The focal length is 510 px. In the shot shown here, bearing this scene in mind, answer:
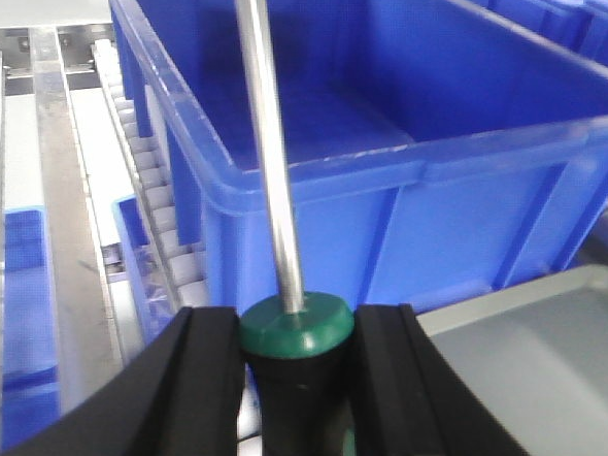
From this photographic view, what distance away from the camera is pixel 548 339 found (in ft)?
1.370

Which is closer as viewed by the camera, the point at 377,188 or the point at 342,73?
the point at 377,188

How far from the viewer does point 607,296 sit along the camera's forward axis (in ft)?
1.520

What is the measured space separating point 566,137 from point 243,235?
0.221 meters

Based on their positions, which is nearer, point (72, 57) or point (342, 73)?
point (342, 73)

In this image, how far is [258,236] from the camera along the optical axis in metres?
0.301

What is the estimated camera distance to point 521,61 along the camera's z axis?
0.473 metres

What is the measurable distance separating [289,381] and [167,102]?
26.0 cm

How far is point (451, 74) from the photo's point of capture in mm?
559

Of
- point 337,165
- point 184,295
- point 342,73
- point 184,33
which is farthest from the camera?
point 342,73

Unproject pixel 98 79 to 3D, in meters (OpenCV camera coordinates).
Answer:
(-0.319, -0.230, 0.778)

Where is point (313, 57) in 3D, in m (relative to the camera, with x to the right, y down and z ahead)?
(0.015, -0.253, 0.741)

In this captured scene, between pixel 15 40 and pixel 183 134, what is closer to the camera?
pixel 183 134

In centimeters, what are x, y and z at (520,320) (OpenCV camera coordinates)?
(18.2, 7.7, 43.2)

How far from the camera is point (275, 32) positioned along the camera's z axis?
2.290 ft

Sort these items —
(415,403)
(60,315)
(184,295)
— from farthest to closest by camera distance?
(184,295) > (60,315) > (415,403)

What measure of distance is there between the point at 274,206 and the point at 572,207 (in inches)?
15.21

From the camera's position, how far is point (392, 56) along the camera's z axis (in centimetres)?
65.1

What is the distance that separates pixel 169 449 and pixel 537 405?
0.362 metres

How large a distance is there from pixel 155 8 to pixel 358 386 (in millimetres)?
623

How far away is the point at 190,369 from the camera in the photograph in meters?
0.093

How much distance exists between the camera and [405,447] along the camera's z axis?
73mm

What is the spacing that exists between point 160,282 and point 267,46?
14.56 inches
